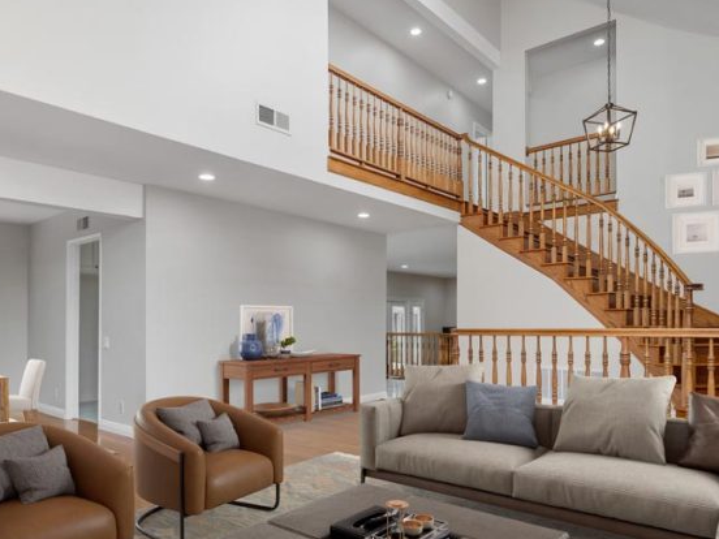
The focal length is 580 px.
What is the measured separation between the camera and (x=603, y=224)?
7226 mm

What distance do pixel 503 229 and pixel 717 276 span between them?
8.00 ft

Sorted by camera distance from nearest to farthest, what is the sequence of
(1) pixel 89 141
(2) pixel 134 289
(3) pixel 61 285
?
1. (1) pixel 89 141
2. (2) pixel 134 289
3. (3) pixel 61 285

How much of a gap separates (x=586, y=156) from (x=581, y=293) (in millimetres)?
2645

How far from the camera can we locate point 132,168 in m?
5.02

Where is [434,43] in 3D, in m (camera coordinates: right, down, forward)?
(1.08, -3.37, 9.30)

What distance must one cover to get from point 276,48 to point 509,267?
393cm

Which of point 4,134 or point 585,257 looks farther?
point 585,257

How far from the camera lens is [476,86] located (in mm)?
10982

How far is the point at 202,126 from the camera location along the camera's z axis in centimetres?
441

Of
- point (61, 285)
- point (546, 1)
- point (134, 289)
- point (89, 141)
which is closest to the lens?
point (89, 141)

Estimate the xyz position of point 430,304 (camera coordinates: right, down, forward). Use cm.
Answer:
(179, 96, 1524)

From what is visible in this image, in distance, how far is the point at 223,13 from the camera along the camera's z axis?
183 inches

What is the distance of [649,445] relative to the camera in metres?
3.09

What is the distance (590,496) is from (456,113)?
916 cm

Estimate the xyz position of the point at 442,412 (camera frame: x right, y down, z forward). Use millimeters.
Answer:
(539, 962, 3837)

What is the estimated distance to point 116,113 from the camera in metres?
3.86

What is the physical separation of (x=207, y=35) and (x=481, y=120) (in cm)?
836

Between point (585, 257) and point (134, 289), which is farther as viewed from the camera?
point (585, 257)

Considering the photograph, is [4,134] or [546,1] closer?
[4,134]

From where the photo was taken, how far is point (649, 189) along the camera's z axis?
7676mm

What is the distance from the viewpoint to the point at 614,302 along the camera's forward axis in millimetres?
6609

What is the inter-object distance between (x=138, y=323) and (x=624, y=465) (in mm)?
4386
